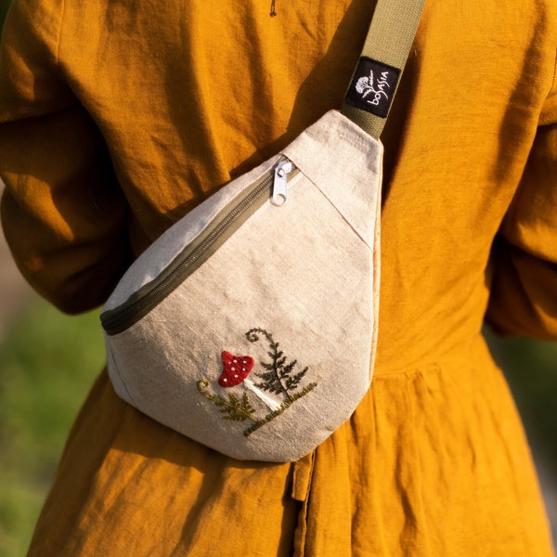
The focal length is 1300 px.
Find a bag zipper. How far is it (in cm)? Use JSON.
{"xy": [200, 248], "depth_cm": 102.5}
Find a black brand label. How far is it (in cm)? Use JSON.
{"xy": [373, 86], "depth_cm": 102.1}
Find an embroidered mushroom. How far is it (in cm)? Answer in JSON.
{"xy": [235, 369], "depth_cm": 105.2}
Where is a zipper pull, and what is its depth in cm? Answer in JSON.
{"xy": [280, 183], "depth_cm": 102.4}
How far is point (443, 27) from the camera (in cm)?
103.3
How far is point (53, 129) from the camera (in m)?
1.14
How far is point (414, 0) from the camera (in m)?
1.02
